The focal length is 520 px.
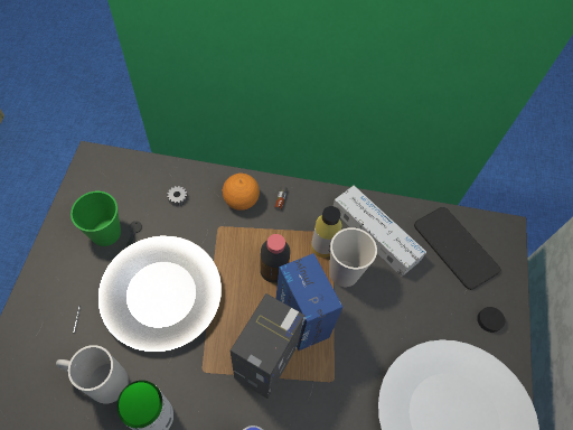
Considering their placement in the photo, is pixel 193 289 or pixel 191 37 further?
pixel 191 37

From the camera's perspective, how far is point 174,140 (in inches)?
60.15

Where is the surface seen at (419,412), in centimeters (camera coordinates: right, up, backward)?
(20.9, -31.5, -84.5)

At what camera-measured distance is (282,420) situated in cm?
82.7

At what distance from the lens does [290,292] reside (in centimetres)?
78.0

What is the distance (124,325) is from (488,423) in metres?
0.613

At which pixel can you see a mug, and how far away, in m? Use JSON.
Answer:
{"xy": [94, 372], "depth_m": 0.839}

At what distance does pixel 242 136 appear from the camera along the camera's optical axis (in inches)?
57.29

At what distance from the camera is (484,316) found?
924mm

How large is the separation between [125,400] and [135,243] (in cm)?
31.9

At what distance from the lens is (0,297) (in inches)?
67.77

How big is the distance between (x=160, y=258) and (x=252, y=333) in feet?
1.010

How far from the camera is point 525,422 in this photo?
0.838 metres

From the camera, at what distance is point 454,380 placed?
2.869 feet

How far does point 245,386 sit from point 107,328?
256 millimetres

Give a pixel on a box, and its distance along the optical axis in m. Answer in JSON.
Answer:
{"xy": [381, 230], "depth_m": 0.965}

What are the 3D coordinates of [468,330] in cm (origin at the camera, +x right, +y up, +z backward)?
(31.0, -20.0, -92.2)
